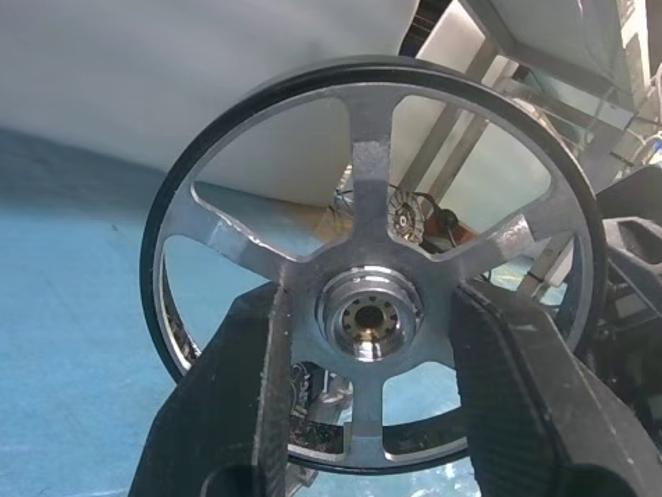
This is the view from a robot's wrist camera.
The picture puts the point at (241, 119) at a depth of 9 cm.
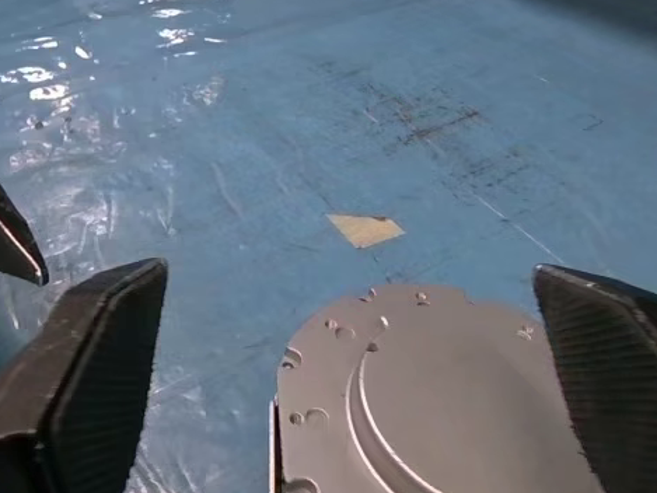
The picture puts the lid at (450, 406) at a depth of 12 cm.
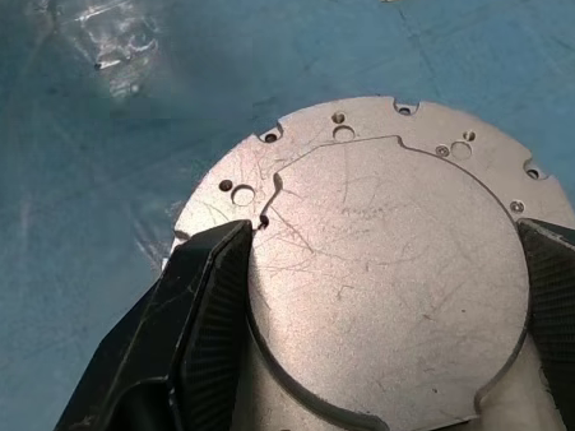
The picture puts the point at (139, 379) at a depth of 6 cm.
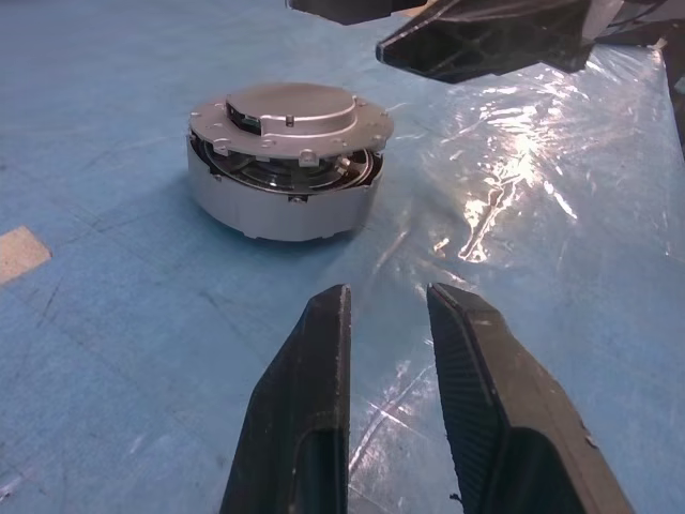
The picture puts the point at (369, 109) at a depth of 20 cm.
